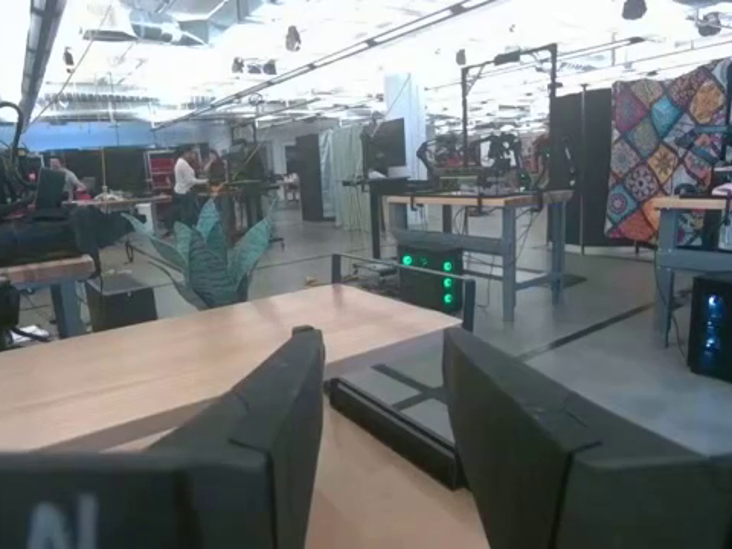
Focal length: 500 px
(1) What's the range from the camera to the spot at x=220, y=55? Tell me briefly.
Solution: About 470.3cm from the camera.
(2) What's the range from the camera to the spot at x=316, y=443? Tell me briefly.
Solution: About 9.1cm from the camera.
(3) What's the range from the camera to the spot at x=478, y=148? Tell me briefly.
Solution: About 426.2cm from the camera.
(4) What's the range from the camera to the spot at x=500, y=403? Tell me briefly.
Solution: About 7.6cm from the camera.
(5) What's the range from the camera to the spot at x=37, y=372? Tell me briefly.
Solution: About 34.3cm from the camera.
(6) What's the range from the camera to the spot at x=374, y=307? Tell me briefly.
Solution: About 46.3cm from the camera.
(7) For this image, determine the depth of the spot at x=260, y=83. Tell me briefly.
Solution: I'd say 480.9cm.
(8) From the spot at x=478, y=148, how far is the spot at x=260, y=83? Tell me briefly.
Solution: Just about 222.1cm.
